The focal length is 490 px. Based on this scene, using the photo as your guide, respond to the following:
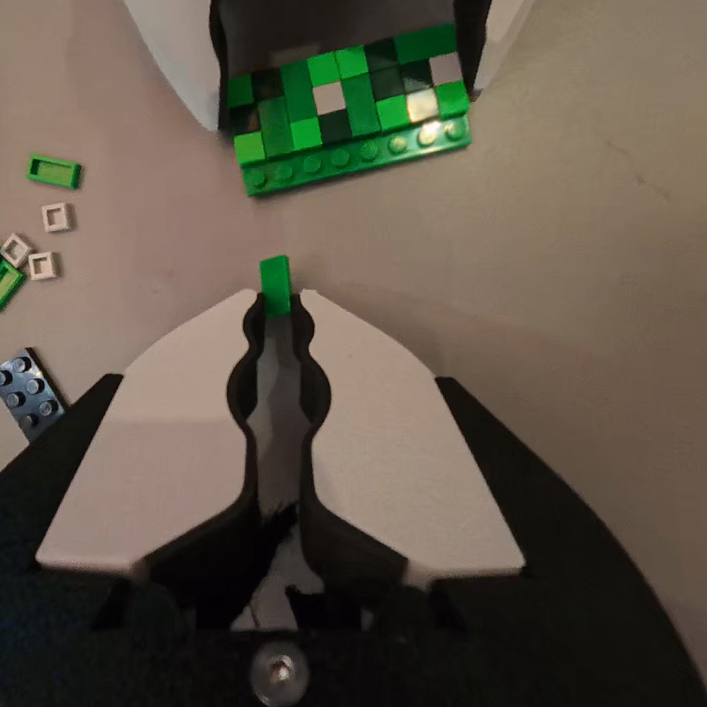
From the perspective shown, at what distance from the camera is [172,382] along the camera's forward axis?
9.0 centimetres

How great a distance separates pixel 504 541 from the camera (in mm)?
72

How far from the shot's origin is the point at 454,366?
0.150 meters

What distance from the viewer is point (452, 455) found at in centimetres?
8.3

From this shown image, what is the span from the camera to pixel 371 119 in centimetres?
13.5

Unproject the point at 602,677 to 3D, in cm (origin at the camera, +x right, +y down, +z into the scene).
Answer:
(2.6, 3.4, 6.0)

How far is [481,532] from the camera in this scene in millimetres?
72

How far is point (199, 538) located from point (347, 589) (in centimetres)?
2.5

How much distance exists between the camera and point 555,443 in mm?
153

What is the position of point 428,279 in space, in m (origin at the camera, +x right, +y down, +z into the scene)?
(0.020, -0.022, 0.147)

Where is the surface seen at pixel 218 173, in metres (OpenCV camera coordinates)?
(-0.042, -0.055, 0.141)

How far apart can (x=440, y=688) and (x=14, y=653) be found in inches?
1.80

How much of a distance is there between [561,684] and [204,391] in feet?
0.210

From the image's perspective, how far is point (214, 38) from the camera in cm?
10.7

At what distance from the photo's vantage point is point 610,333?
15.1cm
